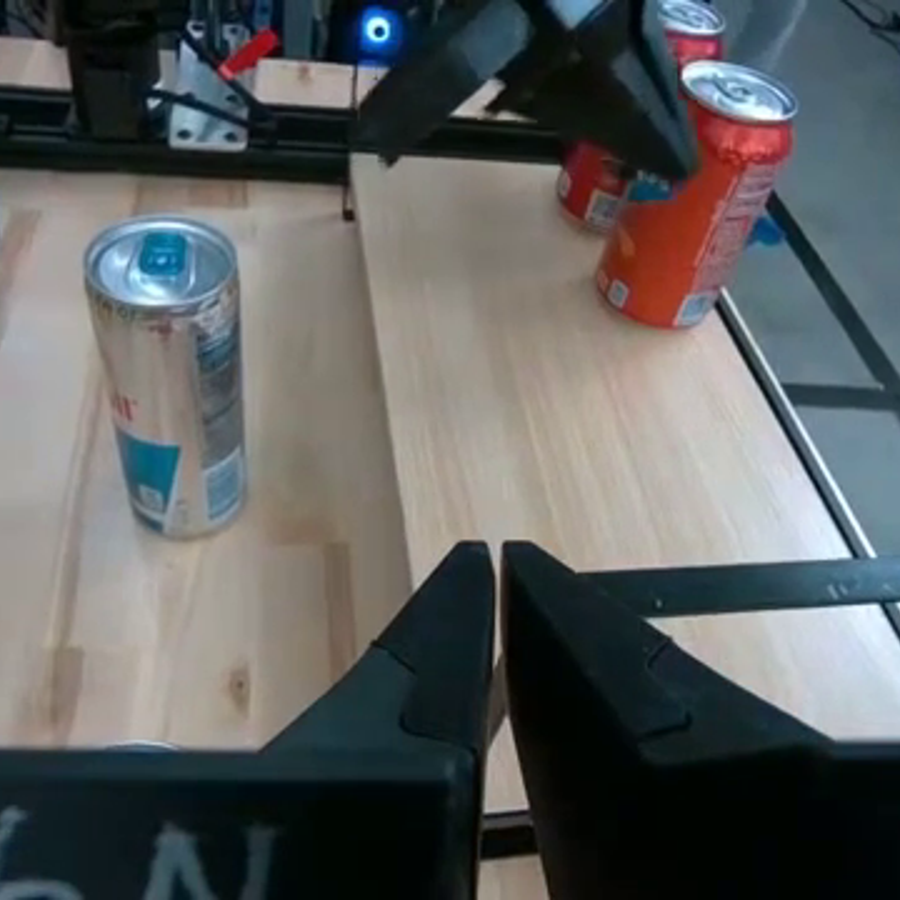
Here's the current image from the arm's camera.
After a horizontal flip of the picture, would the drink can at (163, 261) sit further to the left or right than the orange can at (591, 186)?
Right.
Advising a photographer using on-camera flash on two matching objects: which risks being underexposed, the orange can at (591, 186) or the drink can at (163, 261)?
The orange can.
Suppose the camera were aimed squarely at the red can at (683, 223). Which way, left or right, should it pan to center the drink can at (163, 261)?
Left.
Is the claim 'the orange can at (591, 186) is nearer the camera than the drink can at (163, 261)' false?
Yes.
